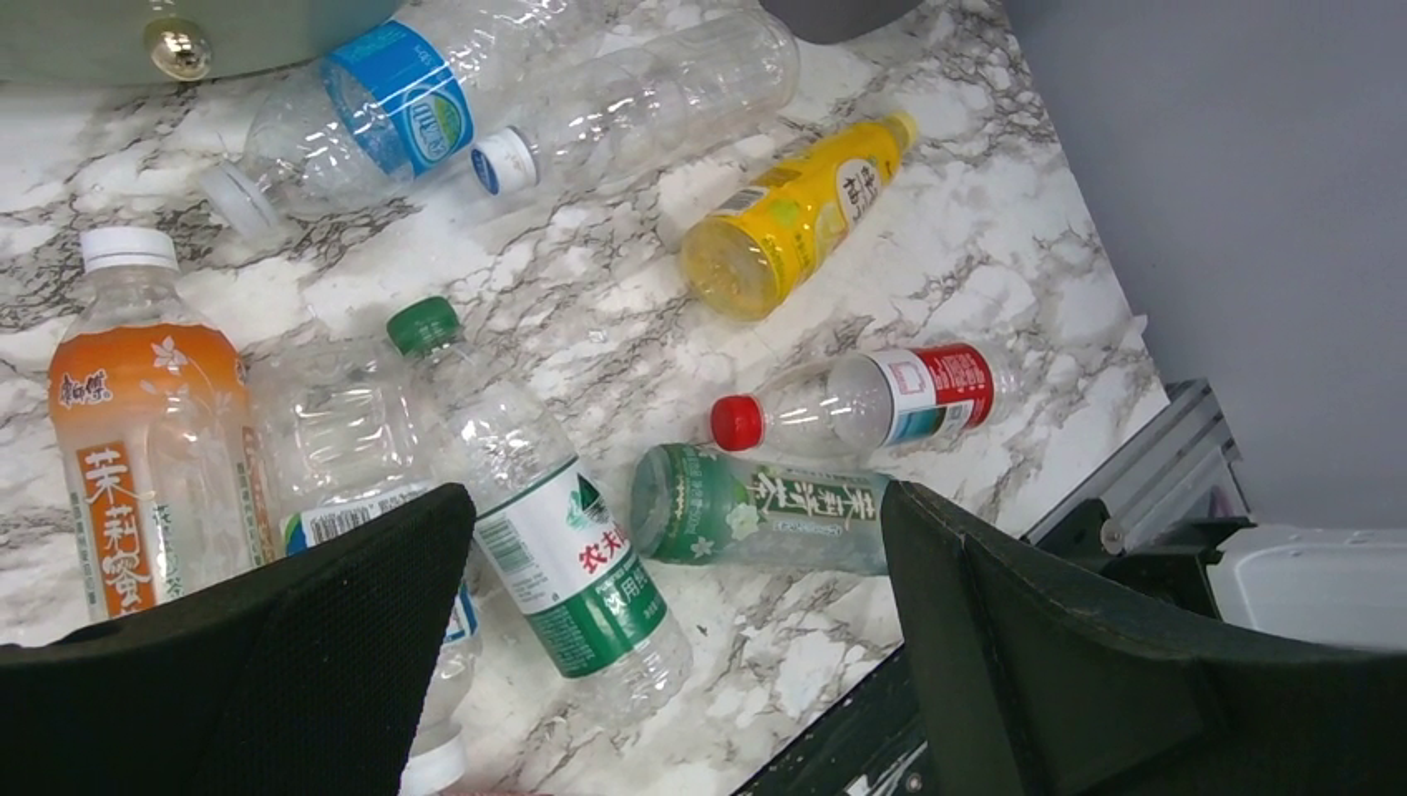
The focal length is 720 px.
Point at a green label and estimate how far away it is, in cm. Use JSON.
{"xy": [608, 617], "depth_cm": 33.6}
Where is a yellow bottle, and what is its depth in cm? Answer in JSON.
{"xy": [759, 244], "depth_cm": 39.2}
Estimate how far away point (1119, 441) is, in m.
0.633
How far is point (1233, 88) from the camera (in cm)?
57.2
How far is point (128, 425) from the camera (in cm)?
26.2
